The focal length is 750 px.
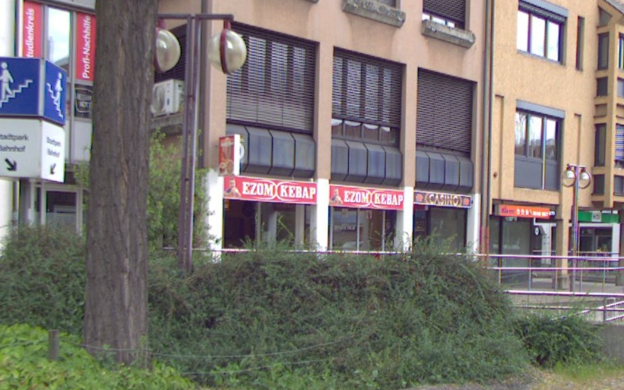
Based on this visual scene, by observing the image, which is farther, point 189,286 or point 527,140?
point 527,140

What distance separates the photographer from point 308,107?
19.6 metres

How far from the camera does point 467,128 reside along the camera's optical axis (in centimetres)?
2391

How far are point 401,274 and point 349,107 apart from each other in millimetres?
14754

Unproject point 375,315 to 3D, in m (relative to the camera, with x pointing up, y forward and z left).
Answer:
(-1.27, 8.18, -0.69)

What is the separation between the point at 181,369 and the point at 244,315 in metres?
2.29

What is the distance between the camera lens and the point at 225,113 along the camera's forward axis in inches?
695

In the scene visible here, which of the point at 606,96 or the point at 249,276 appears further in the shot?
the point at 606,96

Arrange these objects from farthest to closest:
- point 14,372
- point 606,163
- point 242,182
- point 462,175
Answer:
point 606,163
point 462,175
point 242,182
point 14,372

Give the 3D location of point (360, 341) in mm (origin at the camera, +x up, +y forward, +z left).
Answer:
(-1484, 7857, -511)

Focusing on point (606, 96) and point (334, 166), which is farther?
point (606, 96)

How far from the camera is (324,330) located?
803 cm

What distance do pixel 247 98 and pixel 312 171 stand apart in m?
2.54

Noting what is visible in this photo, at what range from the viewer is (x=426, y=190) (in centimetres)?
2229

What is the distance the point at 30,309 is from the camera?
27.4 ft

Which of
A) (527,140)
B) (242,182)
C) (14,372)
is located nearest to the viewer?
(14,372)

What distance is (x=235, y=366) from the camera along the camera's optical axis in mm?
7557

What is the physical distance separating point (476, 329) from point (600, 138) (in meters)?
22.5

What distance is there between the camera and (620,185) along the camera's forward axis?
28512 millimetres

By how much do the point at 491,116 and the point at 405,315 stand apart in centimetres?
1703

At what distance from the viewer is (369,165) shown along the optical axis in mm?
20778

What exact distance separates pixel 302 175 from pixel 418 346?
12.5 metres

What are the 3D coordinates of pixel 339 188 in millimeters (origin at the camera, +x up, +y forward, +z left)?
(156, 19929, -714)
